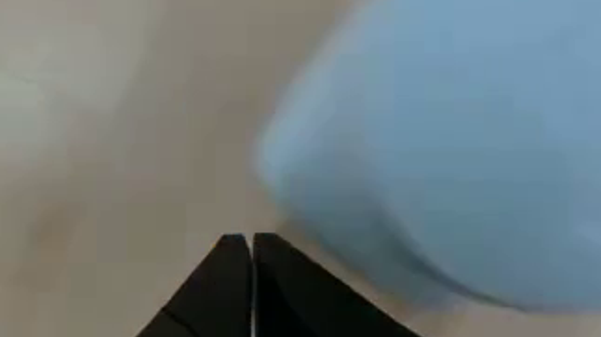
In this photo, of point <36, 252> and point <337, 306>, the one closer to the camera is point <337, 306>.
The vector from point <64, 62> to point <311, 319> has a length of 9cm.
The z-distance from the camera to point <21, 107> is 13cm.
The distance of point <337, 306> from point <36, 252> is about 9cm.
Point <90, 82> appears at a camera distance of 13cm.
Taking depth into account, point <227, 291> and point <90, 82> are 7cm apart.
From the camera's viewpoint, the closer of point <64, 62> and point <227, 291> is point <227, 291>.
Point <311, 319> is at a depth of 7cm.
